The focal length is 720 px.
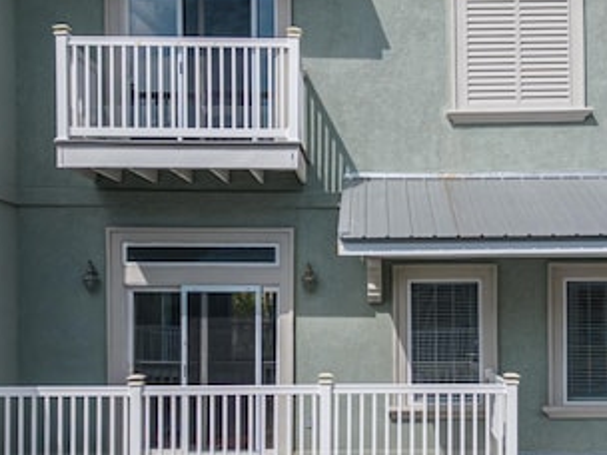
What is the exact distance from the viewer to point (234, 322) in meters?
8.55

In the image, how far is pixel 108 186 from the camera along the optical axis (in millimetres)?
8824

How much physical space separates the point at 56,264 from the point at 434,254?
4502 millimetres

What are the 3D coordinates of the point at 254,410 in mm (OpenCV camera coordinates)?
(-506, 1925, 7530)

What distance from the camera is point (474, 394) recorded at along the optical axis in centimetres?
676

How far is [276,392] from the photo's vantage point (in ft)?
22.7

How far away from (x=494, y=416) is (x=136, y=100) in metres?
5.04

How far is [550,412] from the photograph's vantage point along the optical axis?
25.7 feet

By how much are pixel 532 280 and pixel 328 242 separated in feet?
8.00

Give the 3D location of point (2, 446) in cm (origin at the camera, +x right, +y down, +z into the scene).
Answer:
(-319, 236, 796)

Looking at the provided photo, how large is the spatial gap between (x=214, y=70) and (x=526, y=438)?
5602 millimetres

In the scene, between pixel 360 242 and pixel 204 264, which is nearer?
pixel 360 242

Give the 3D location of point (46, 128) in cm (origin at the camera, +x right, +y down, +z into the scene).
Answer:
(-295, -112, 899)

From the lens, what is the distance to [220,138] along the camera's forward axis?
26.1 feet

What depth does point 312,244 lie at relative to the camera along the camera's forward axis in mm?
8602

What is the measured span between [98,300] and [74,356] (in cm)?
71

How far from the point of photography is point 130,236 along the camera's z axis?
8761mm

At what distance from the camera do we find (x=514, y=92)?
848 cm

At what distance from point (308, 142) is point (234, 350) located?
2596 mm

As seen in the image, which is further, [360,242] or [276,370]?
[276,370]
